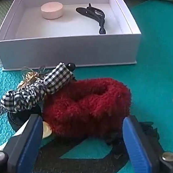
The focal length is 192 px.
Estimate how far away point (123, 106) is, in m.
0.22
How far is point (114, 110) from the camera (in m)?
0.21
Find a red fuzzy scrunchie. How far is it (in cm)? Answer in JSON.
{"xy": [88, 105], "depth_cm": 22.2}
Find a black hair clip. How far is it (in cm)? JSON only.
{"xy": [93, 16], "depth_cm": 40.4}
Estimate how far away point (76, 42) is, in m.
0.28
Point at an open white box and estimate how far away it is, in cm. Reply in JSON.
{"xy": [68, 49], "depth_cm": 28.7}
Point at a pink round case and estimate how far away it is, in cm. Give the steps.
Location: (51, 10)
Endpoints: (41, 13), (63, 8)
Apparent span = sqrt((63 - 41)^2 + (13 - 8)^2) = 23 px
Actual span: about 5.0 cm
Distance = focal length * actual span / apparent span = 192 * 5.0 / 23 = 41.7 cm
